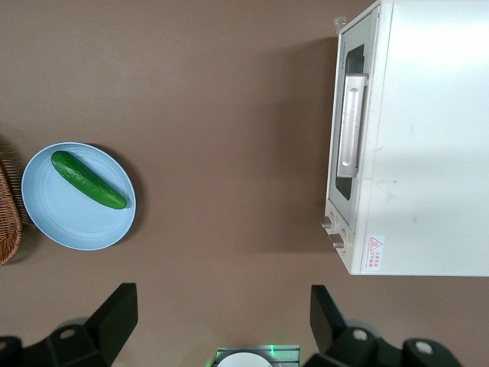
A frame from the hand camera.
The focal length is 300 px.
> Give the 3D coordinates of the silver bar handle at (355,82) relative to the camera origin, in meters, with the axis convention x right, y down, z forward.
(0.134, -0.126, 0.363)
